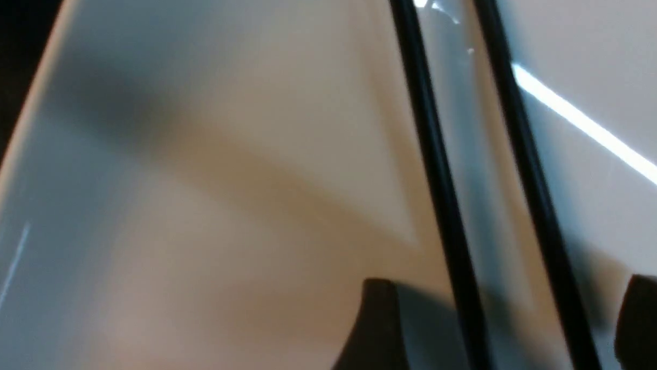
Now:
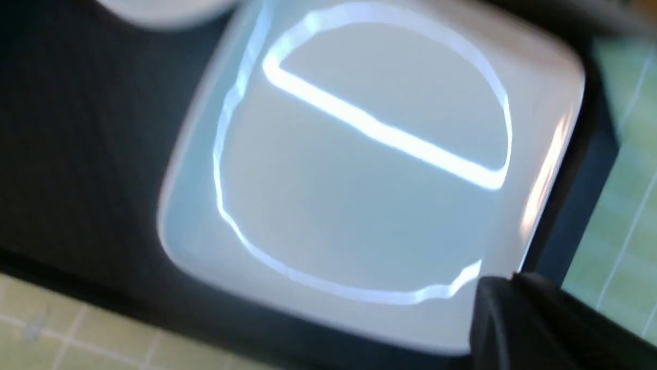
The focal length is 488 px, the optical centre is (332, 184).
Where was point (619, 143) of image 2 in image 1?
out of view
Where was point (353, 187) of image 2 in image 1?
out of view
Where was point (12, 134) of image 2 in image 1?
out of view
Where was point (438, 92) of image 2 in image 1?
out of view
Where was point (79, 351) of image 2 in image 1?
out of view
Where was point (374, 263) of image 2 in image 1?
out of view
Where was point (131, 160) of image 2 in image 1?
out of view
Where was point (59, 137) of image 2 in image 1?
out of view
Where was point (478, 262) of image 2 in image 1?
out of view
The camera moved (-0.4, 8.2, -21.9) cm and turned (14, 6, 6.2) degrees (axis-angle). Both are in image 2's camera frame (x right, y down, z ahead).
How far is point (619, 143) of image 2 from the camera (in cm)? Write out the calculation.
Match in image 1: out of view, so can't triangulate
Depth ≈ 36.2 cm
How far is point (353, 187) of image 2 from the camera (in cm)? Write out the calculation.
Match in image 1: out of view, so can't triangulate
Depth ≈ 32.8 cm
